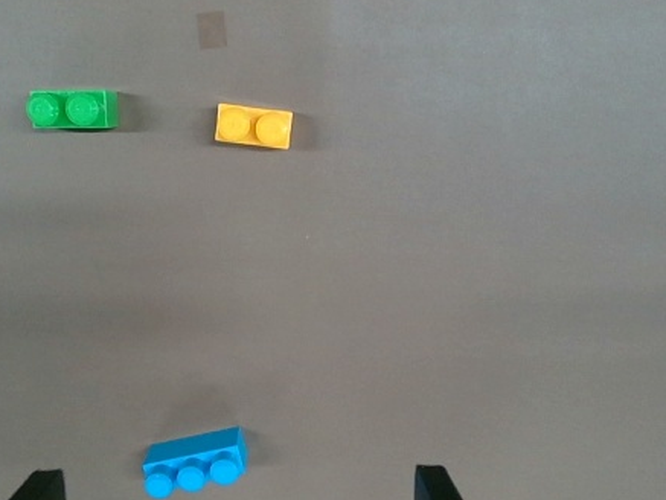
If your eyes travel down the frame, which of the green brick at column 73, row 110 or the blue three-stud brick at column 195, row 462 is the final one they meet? the blue three-stud brick
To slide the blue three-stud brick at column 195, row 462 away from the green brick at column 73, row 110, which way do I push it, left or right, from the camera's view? right
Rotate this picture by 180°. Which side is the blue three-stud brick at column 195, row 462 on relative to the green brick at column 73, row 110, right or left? left
